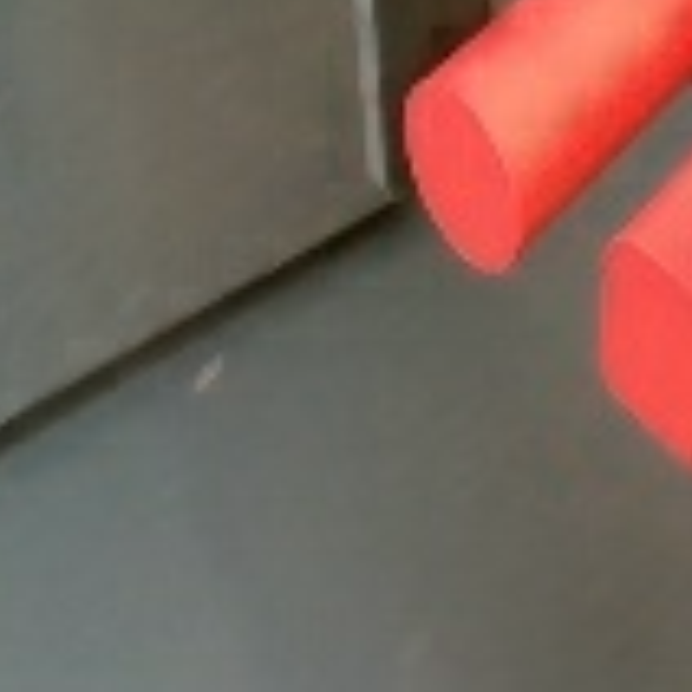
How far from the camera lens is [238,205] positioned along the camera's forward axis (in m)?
0.271

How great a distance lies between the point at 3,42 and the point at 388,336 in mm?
102

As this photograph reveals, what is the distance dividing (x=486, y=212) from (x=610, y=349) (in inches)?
1.06

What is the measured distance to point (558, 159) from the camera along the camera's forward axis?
0.534 feet

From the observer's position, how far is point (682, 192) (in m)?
0.144

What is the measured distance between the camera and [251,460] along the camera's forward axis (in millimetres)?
255

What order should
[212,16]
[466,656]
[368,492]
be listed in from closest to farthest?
1. [466,656]
2. [368,492]
3. [212,16]

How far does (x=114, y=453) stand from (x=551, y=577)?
4.27 inches

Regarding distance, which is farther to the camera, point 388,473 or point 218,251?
point 218,251

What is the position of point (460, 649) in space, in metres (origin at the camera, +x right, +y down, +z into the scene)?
(0.025, 0.051, 0.223)

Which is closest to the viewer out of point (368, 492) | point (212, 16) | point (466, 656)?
point (466, 656)

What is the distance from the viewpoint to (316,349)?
0.271 m

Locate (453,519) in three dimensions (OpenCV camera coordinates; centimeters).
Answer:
(2.6, 3.1, 24.1)

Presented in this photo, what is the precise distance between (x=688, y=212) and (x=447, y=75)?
0.140 feet

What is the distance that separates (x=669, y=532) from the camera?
23.3 cm

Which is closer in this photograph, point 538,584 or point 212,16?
point 538,584

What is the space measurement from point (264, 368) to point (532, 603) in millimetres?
84

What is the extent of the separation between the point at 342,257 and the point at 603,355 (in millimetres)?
139

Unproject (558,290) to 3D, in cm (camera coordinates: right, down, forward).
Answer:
(5.7, -1.1, 27.4)

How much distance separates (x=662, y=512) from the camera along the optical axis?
236mm

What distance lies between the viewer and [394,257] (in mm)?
284

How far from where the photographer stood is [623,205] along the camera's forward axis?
0.945 ft

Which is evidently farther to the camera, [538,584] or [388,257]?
[388,257]
